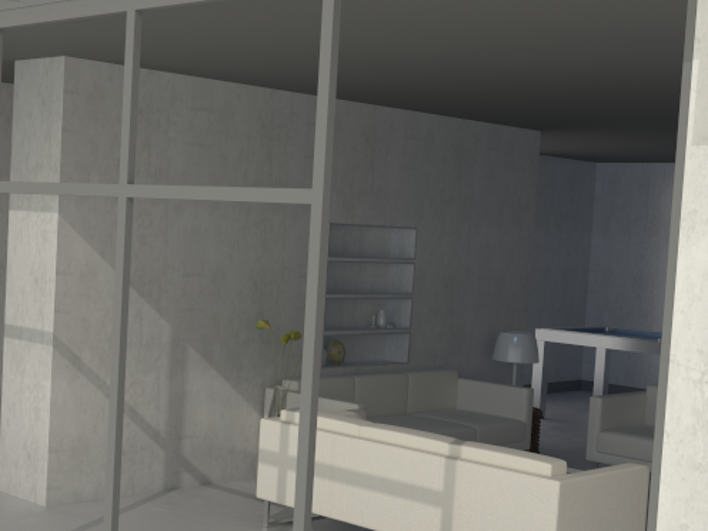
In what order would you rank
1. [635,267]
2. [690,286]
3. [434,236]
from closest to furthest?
[690,286], [434,236], [635,267]

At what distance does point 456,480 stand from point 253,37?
2.27 m

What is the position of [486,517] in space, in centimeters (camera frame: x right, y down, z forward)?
(60, 116, 584)

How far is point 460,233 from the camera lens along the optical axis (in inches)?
379

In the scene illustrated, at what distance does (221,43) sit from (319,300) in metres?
2.36

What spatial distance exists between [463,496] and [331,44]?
103 inches

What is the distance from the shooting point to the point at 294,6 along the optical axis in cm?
500

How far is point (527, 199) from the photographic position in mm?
10262

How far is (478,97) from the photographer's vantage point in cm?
804

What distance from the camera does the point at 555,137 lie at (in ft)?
35.8

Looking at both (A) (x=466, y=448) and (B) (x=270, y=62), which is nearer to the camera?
(A) (x=466, y=448)

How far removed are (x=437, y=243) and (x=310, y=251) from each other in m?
5.32

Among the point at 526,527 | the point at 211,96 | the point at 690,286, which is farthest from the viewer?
the point at 211,96

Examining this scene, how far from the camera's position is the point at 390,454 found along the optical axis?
6225 mm

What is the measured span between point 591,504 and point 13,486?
3.33 meters

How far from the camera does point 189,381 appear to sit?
7682 millimetres

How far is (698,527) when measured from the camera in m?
3.25

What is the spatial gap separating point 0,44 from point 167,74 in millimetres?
2025

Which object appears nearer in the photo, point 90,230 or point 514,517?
point 514,517

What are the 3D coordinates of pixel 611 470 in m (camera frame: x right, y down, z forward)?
(1.19, 0.95, 5.96)

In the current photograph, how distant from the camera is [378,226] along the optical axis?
351 inches

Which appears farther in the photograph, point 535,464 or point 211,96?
point 211,96

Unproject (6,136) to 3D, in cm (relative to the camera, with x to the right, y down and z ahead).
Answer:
(-236, -88, 849)
